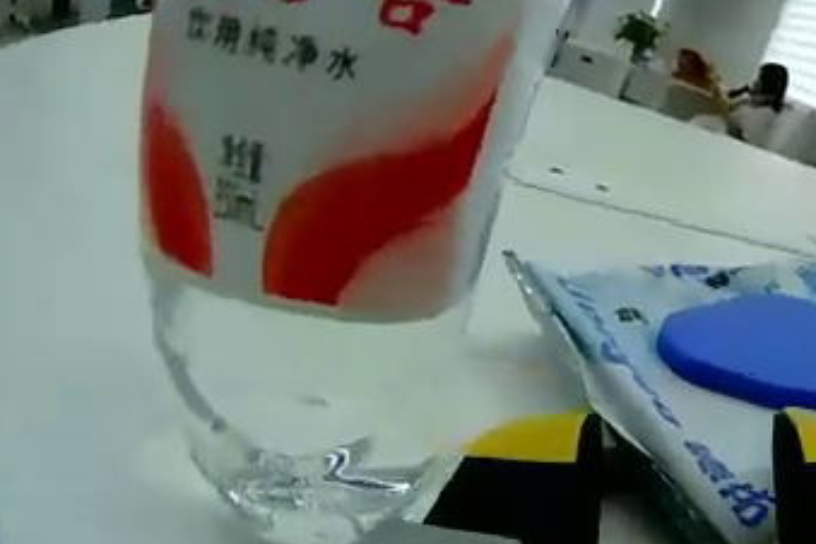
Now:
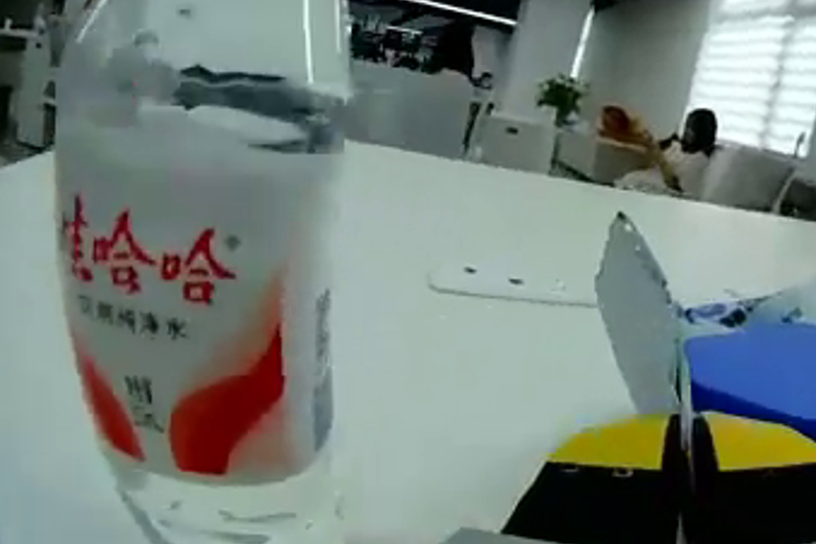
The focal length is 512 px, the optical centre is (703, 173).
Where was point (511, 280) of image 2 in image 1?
[597, 186]
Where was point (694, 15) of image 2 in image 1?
out of view
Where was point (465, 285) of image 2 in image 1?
[550, 183]
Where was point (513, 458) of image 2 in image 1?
hidden
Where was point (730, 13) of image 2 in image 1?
out of view
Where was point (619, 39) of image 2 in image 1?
out of view
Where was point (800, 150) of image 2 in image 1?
out of view
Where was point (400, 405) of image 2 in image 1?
[476, 291]
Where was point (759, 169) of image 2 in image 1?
out of view
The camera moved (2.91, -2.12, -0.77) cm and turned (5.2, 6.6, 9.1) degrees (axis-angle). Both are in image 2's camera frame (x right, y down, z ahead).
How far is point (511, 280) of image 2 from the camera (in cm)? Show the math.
In image 1: (597, 186)
Lens distortion: too large to triangulate
Depth by eye ~ 34.9 cm
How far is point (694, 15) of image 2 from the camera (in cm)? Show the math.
In image 1: out of view, so can't triangulate
Depth by eye ~ 515.0 cm
